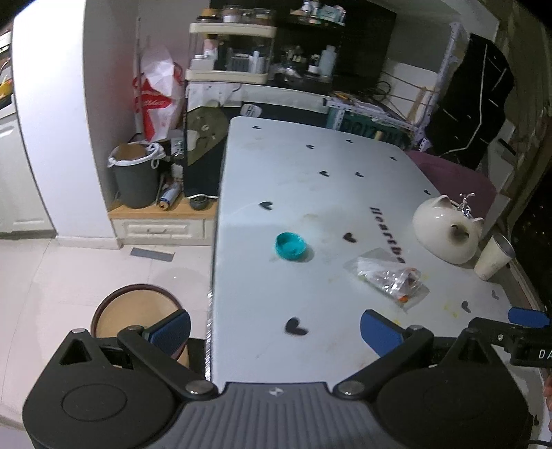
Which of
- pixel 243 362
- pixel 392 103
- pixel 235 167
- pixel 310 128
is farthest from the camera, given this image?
pixel 392 103

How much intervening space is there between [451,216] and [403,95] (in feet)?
2.844

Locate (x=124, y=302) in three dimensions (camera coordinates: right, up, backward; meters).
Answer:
(-0.387, -0.126, -0.567)

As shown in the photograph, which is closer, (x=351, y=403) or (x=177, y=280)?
(x=351, y=403)

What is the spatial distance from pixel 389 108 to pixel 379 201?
831 mm

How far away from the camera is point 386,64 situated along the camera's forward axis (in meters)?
1.013

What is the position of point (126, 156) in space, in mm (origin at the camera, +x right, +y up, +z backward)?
(-666, 427, -948)

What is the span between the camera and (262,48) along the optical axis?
29.81 inches

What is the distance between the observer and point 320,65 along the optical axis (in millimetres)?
842

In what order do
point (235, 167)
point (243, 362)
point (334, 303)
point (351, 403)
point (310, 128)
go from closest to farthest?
point (351, 403) < point (243, 362) < point (334, 303) < point (235, 167) < point (310, 128)

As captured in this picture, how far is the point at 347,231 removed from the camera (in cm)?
47.6

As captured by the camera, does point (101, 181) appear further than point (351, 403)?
Yes

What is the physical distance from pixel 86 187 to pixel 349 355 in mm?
1217

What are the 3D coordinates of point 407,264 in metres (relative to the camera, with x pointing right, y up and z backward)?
(0.252, -0.022, -0.446)

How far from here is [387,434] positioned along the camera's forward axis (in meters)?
0.041

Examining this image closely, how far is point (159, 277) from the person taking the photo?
1.154 meters

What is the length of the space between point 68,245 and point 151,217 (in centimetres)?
62.0

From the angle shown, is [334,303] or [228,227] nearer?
[334,303]

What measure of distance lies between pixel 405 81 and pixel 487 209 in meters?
0.825

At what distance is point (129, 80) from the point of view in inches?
37.18

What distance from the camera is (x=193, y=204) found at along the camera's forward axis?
1140mm

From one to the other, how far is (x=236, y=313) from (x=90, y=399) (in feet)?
0.919

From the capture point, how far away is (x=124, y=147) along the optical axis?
3.201 ft
